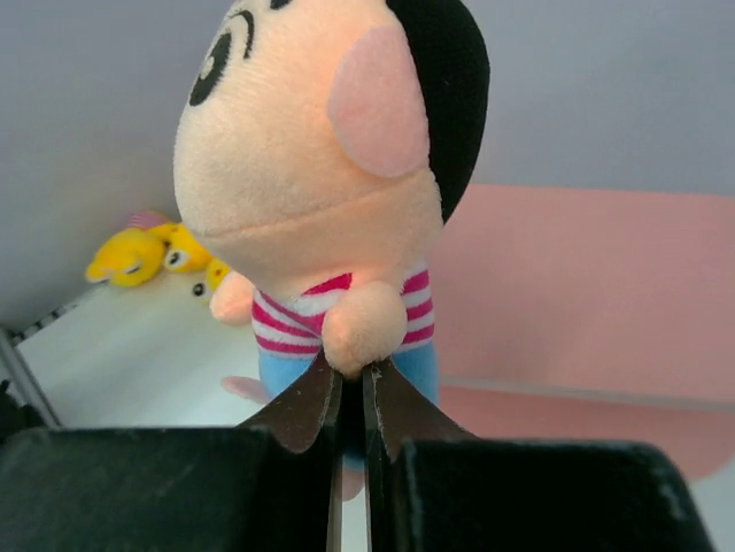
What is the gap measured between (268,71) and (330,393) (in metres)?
0.07

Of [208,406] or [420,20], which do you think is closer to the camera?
[420,20]

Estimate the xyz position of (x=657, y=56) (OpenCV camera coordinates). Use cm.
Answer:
(30.7, -23.6, 47.1)

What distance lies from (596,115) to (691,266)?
32.3 centimetres

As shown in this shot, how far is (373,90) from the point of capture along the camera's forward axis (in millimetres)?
99

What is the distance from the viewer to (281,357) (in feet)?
0.50

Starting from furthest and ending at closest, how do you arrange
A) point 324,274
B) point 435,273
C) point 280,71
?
point 435,273, point 324,274, point 280,71

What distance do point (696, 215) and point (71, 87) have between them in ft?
2.65

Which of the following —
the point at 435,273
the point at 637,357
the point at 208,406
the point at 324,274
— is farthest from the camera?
the point at 208,406

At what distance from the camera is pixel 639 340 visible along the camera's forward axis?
27.6cm

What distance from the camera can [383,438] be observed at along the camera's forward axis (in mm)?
68

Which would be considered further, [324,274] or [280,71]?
[324,274]

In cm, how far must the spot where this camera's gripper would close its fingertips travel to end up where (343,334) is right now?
4.1

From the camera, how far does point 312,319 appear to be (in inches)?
4.95

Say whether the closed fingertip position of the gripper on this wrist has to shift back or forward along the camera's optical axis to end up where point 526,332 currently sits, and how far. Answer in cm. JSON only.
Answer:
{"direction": "forward", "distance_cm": 13.7}

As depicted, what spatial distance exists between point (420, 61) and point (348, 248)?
0.05m

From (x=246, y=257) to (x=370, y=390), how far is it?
49 millimetres

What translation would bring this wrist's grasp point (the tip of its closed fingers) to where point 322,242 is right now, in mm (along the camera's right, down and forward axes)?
(-8, -30, -34)

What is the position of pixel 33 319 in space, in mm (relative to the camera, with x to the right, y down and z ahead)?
(-613, 72, 817)

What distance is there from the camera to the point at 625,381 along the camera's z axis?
262mm

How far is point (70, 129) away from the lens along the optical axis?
0.70m

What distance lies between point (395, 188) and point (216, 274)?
64.2cm

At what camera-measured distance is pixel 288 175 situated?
4.07 inches

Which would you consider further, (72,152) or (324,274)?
(72,152)

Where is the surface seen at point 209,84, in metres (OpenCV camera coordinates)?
(-0.037, -0.045, 0.104)

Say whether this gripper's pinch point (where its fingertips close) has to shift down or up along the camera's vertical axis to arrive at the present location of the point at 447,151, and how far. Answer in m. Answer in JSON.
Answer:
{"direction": "up", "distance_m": 0.053}

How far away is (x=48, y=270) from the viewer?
79.4cm
